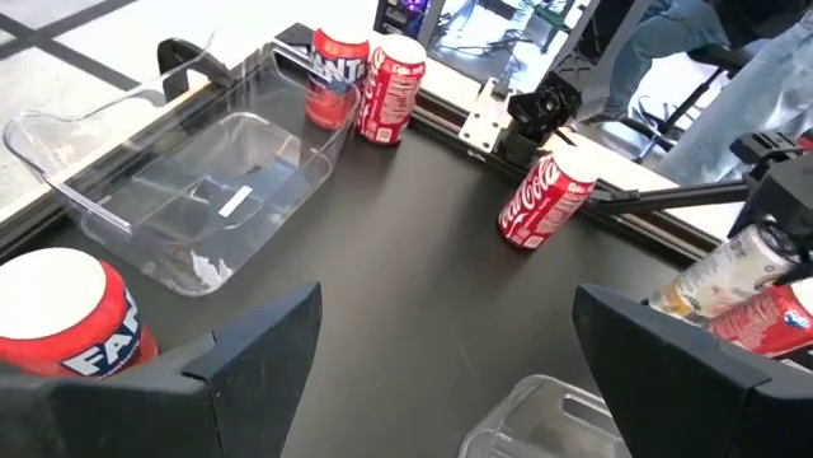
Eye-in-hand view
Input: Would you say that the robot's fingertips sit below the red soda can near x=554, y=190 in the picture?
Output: Yes.
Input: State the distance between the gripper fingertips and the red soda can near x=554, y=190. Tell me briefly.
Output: 353 millimeters.
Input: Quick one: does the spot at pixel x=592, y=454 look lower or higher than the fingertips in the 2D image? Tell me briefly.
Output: The spot at pixel x=592, y=454 is lower in the 2D image.
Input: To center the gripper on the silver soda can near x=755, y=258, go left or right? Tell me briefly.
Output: Hmm, right.
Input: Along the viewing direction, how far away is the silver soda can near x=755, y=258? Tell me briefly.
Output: Around 389 millimeters.
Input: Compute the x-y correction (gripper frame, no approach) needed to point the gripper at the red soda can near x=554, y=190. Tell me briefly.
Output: Go 139 millimeters right and 49 millimeters down.
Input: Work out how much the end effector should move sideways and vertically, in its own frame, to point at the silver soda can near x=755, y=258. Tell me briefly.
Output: You'd move 319 millimeters right and 100 millimeters down.
